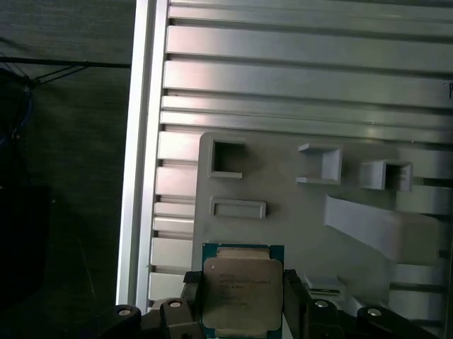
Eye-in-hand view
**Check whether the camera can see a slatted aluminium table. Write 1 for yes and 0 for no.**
1

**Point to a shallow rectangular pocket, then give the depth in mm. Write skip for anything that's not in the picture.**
<238, 208>, 296 millimetres

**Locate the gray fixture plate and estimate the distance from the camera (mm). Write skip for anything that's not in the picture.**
<297, 219>, 305 millimetres

